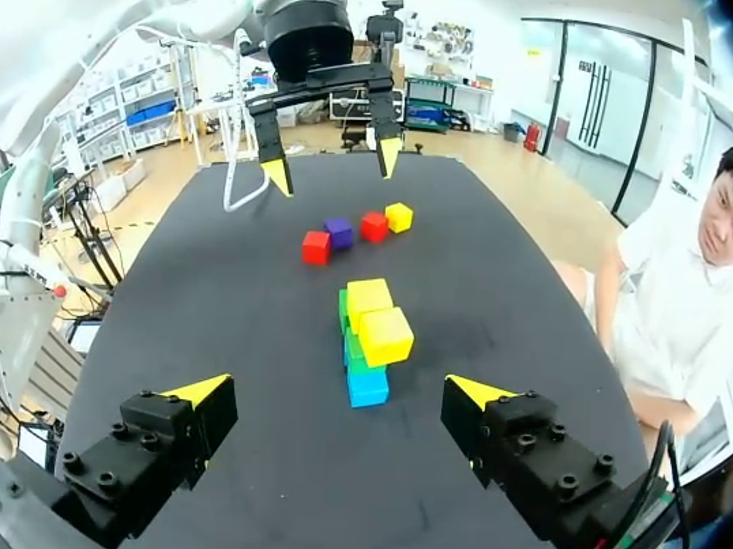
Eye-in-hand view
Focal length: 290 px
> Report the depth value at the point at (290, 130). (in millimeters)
3287
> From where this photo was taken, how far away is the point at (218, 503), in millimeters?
155
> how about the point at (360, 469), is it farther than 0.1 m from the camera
Yes
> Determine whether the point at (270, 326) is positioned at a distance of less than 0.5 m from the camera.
Yes
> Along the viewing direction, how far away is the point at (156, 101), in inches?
108.1
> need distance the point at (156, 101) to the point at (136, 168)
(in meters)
1.501
